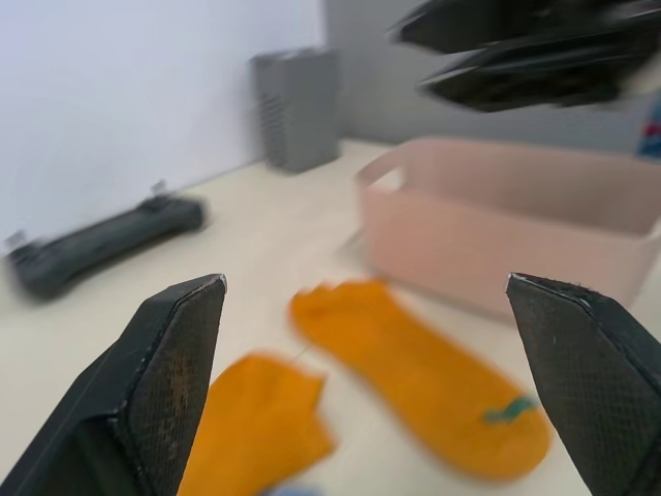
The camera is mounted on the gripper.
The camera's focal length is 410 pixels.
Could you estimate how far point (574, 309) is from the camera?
7.4 centimetres

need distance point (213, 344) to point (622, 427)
7.7 centimetres

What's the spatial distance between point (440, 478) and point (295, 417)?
8.8 centimetres

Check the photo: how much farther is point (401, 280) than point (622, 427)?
30.9 centimetres

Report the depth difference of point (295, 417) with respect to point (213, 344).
15.8 centimetres

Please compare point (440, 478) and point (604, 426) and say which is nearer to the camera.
point (604, 426)

